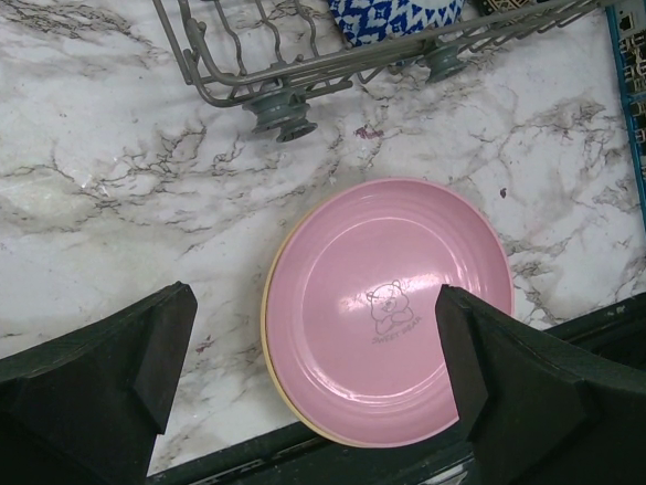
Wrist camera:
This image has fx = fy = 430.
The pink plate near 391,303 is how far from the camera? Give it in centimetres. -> About 34.0 centimetres.
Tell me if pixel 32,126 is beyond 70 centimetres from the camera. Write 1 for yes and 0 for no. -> 0
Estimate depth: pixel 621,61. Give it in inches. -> About 17.6 inches.
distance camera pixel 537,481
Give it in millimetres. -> About 82 millimetres.
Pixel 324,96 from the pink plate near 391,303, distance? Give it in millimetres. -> About 169 millimetres.
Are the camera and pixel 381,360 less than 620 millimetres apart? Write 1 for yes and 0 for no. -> 1
